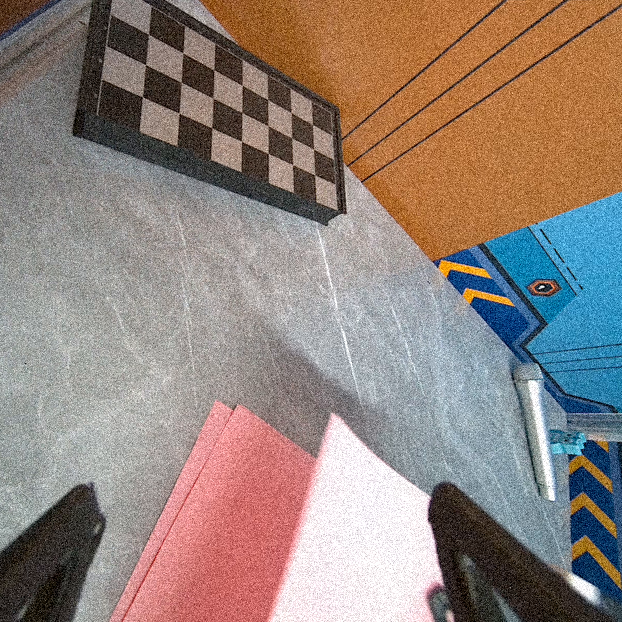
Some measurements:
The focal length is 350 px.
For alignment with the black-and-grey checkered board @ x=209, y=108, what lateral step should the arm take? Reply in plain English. Roughly 59mm to the left.
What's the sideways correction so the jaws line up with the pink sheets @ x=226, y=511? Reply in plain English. About 37mm to the left.
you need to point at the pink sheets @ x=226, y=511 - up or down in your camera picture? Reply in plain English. Move down in the image.
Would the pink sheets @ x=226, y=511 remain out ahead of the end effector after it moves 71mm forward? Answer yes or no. Yes
